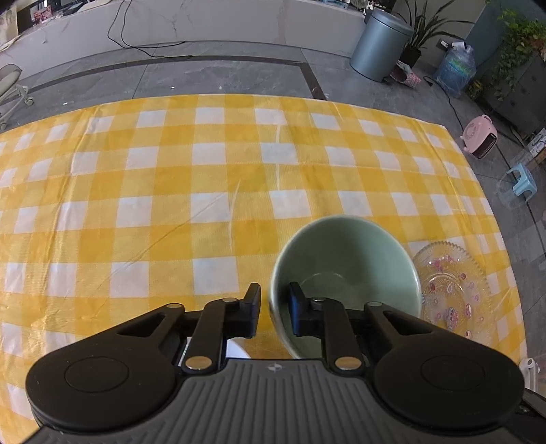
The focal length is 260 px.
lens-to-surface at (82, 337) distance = 12.9 cm
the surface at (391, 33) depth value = 87.2 cm
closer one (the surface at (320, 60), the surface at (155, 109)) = the surface at (155, 109)
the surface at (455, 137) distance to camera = 111.6 cm
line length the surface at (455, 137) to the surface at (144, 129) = 152.9 cm
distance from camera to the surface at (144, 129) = 21.5 cm
